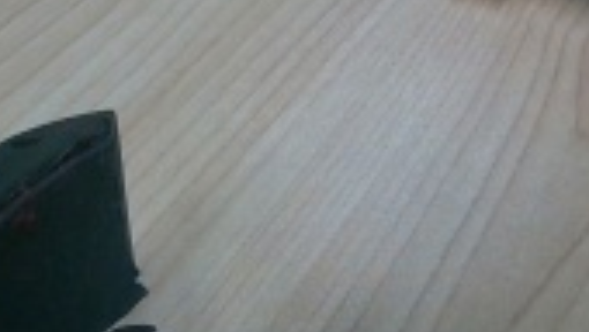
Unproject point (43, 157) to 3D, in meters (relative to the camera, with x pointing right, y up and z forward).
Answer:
(-0.024, 0.001, 0.080)

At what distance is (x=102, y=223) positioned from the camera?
0.084 metres

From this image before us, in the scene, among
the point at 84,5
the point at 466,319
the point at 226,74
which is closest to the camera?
the point at 466,319

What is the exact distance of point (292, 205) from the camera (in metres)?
0.138

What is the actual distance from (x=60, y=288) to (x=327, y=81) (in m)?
0.086

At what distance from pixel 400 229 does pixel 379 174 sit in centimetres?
1.3

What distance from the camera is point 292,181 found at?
0.141 meters

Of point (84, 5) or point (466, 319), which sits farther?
point (84, 5)

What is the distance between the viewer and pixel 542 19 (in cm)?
15.3

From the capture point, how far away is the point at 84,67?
0.557 ft

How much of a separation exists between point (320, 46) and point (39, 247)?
9.5 cm

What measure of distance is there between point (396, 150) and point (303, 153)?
0.018 metres

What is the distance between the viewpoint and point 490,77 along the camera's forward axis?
0.479ft

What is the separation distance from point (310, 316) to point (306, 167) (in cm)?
3.0

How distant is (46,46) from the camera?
0.176m

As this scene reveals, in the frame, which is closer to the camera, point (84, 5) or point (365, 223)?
point (365, 223)

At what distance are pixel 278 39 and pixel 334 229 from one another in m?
0.050

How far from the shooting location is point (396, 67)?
15.2 cm

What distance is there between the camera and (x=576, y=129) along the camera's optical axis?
0.135m

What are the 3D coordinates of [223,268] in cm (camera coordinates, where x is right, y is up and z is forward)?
(-1.2, -1.7, 13.4)

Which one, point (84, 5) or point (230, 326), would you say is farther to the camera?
point (84, 5)

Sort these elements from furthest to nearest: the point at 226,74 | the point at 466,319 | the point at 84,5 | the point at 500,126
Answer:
the point at 84,5, the point at 226,74, the point at 500,126, the point at 466,319

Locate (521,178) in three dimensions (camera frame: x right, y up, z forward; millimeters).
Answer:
(41, -2, 131)
